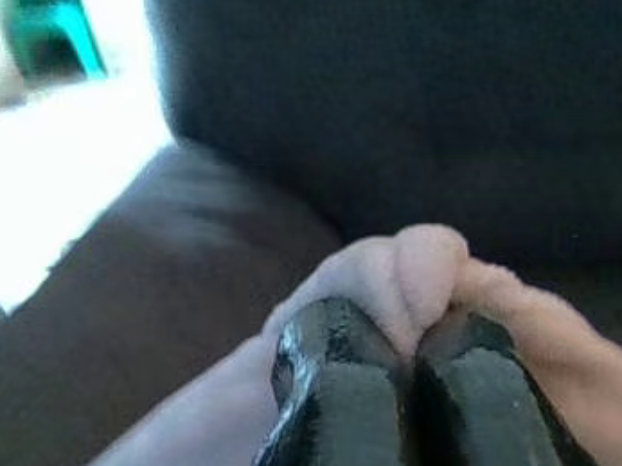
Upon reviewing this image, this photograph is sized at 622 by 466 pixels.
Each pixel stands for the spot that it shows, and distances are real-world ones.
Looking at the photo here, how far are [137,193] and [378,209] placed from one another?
25.6 centimetres

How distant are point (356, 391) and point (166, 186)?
2.376ft

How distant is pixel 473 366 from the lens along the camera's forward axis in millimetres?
75

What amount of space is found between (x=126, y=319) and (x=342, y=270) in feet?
1.60

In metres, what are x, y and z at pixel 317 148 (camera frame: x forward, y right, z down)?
(0.778, 0.007, -0.087)

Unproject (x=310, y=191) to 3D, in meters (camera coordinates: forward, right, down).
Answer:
(0.793, -0.001, -0.043)

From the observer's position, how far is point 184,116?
83.3cm

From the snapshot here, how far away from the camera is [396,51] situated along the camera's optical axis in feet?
2.44

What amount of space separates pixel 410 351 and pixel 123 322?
501mm

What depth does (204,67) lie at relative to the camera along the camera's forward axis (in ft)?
2.62

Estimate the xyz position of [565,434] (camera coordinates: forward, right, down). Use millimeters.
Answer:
(65, 24, 19)

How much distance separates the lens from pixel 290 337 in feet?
0.31

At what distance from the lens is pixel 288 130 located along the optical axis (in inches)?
30.77

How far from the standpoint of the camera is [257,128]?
0.79m

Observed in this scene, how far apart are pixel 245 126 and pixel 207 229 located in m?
0.15

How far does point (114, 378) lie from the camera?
0.51m

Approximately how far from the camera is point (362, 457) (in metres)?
0.06
